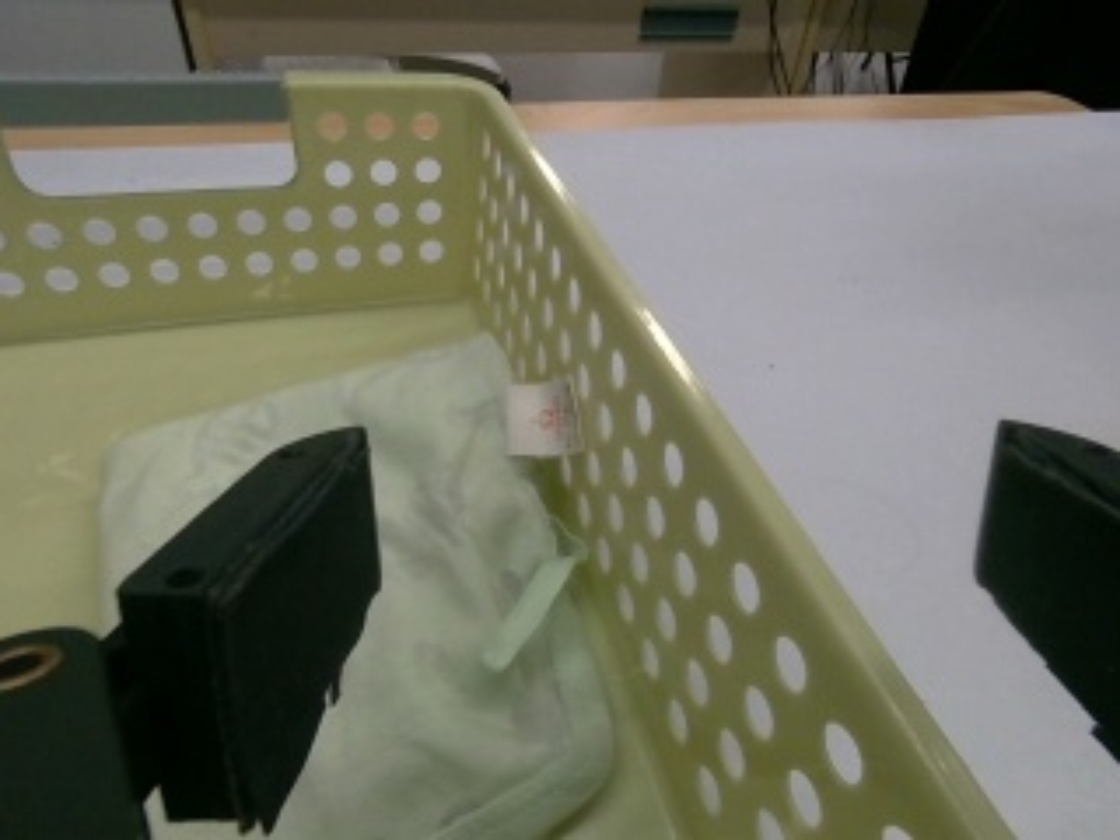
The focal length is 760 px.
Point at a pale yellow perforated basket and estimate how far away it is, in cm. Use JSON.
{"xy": [71, 320], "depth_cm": 25.3}
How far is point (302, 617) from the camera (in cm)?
7.5
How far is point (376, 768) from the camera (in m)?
0.151
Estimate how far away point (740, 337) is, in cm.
30.5
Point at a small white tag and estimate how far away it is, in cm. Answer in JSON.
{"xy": [540, 400], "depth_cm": 20.8}
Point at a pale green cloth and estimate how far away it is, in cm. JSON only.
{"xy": [463, 740], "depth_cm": 15.8}
